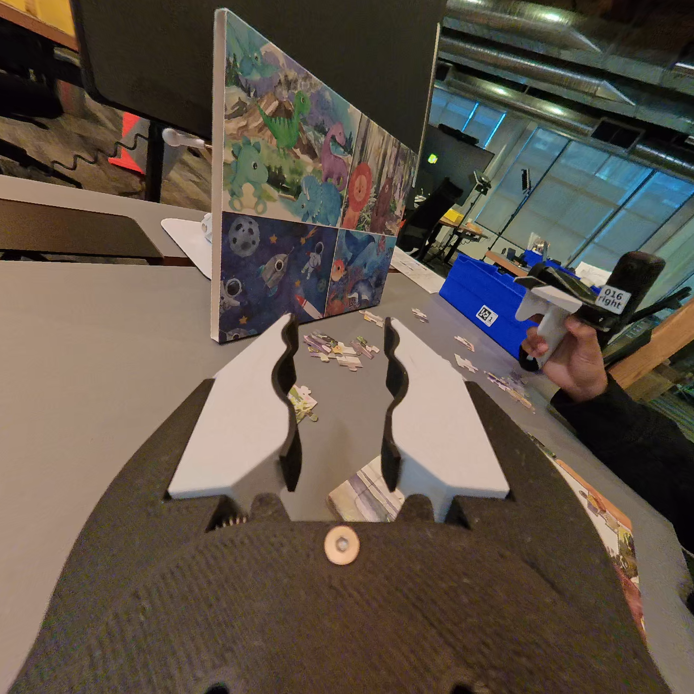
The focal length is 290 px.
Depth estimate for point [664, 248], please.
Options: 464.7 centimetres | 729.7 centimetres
464.7 centimetres
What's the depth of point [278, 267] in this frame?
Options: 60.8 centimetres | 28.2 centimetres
28.2 centimetres
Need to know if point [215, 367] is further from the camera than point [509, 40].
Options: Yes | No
No
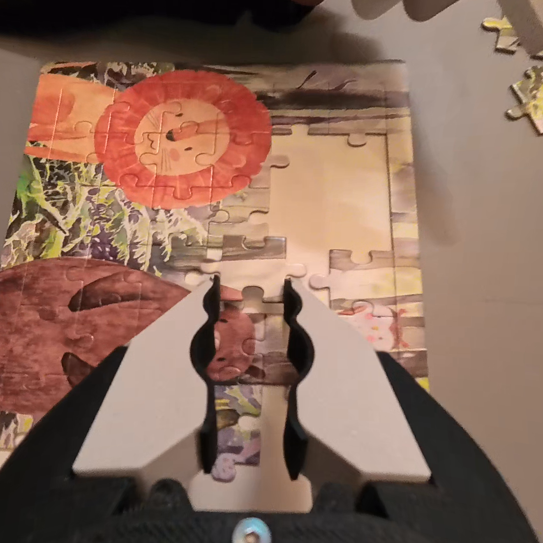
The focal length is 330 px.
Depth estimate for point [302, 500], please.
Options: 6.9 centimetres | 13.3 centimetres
13.3 centimetres
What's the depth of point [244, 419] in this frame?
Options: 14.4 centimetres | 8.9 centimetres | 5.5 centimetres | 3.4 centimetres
14.4 centimetres
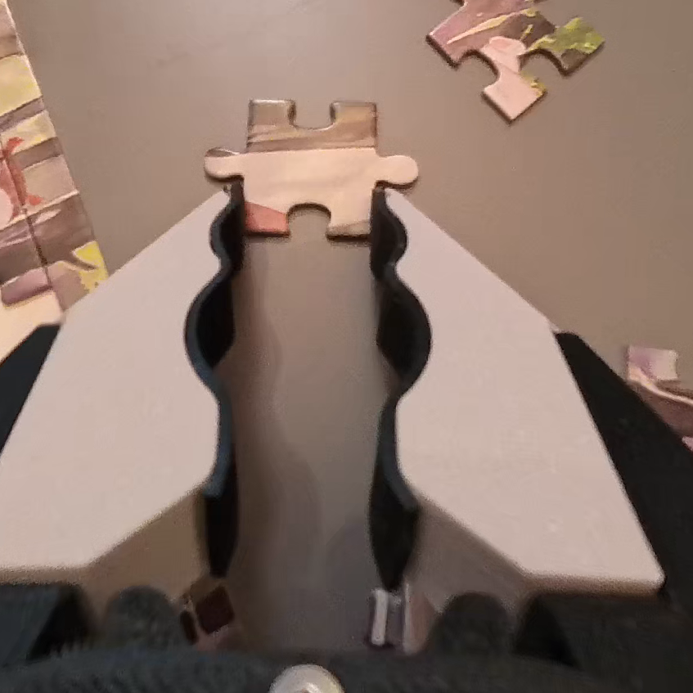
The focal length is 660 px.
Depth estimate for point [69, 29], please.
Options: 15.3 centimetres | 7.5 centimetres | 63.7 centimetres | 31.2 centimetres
15.3 centimetres
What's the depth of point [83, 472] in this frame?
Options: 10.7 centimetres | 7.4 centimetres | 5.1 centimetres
7.4 centimetres
